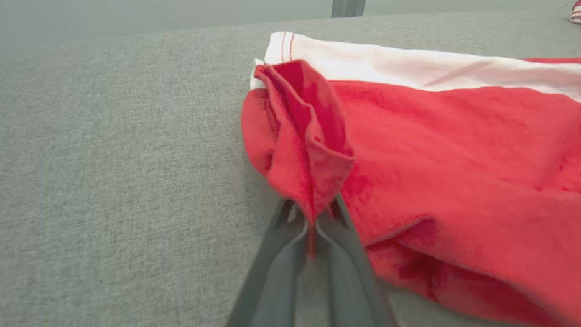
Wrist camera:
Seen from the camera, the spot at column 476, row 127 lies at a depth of 0.165 m.
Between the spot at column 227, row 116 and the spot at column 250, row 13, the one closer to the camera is the spot at column 227, row 116.
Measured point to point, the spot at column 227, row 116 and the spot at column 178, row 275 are 0.099 m apart.
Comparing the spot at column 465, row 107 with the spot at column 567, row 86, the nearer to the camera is the spot at column 465, row 107.
